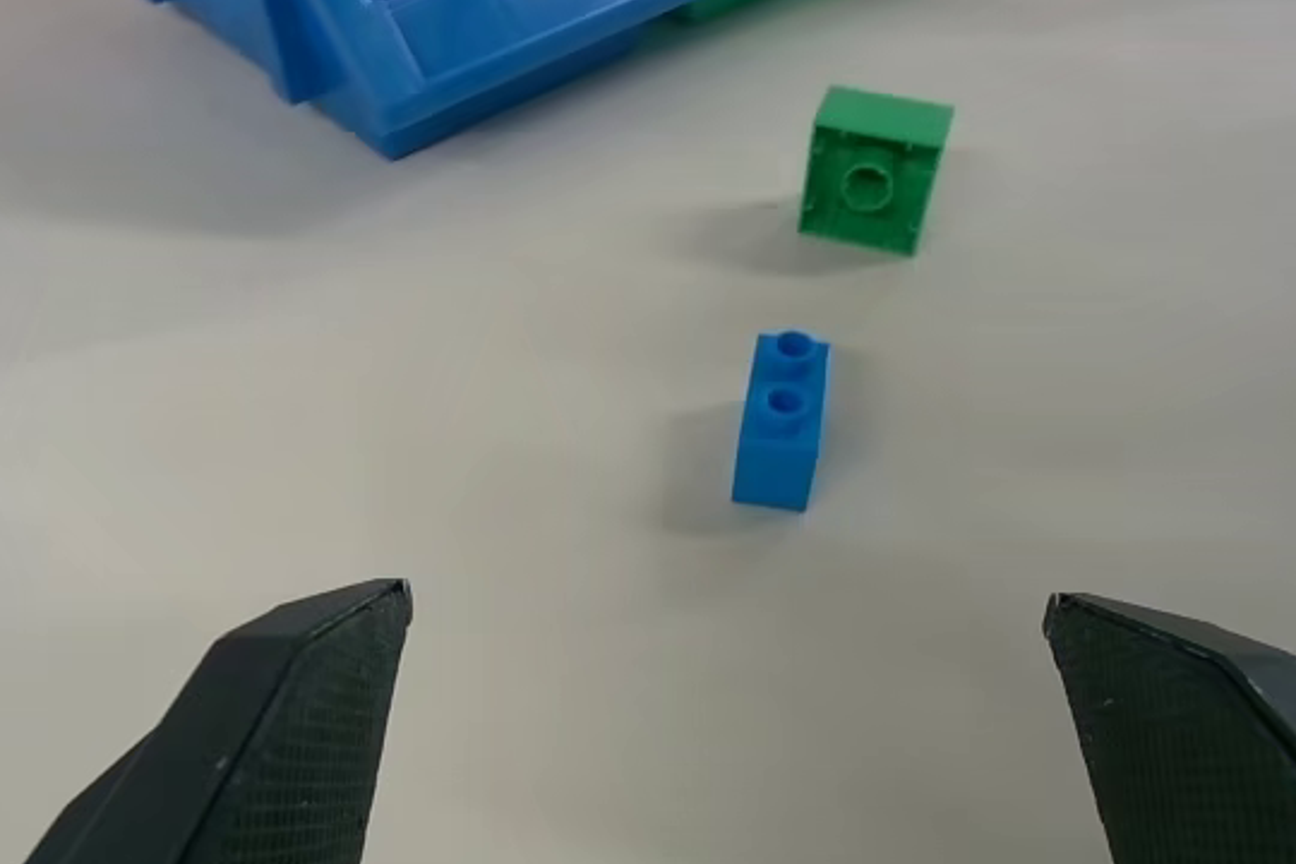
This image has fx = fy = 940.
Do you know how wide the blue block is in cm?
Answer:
about 1.6 cm
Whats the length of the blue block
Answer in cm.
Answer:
about 3.8 cm
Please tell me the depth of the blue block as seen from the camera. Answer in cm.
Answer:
about 18.1 cm
